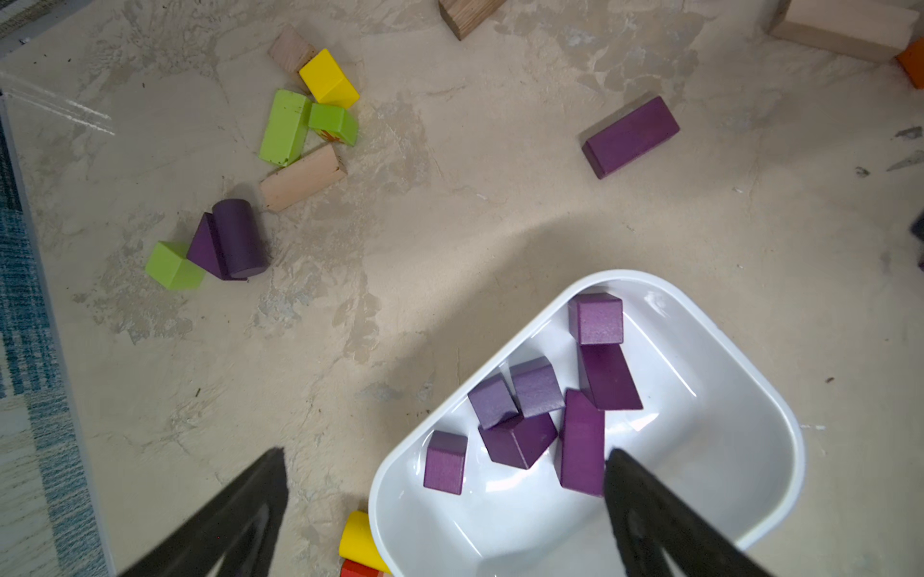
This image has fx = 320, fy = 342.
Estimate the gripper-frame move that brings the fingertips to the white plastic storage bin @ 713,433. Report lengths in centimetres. It's 19.0 centimetres to the right, 10.7 centimetres down and 9.6 centimetres forward.
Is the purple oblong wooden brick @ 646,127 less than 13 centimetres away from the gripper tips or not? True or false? false
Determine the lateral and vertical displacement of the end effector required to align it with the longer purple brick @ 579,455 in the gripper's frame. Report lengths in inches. In the gripper's frame, pointing the fingers straight at the longer purple brick @ 579,455 calls for a shift of 3.8 inches to the right and 4.8 inches down.
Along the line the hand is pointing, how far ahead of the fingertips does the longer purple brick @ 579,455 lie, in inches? 3.6 inches along the approach axis.
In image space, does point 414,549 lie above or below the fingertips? Point 414,549 appears below the fingertips in the photo.
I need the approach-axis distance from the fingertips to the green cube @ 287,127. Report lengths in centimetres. Still 24.3 centimetres.
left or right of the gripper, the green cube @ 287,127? The answer is left.
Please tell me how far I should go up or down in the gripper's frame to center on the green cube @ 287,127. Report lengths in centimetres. The up/down move of the end effector in its own frame that lines it up with the green cube @ 287,127 is 7.2 centimetres up.
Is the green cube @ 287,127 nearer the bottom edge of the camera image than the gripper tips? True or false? False.
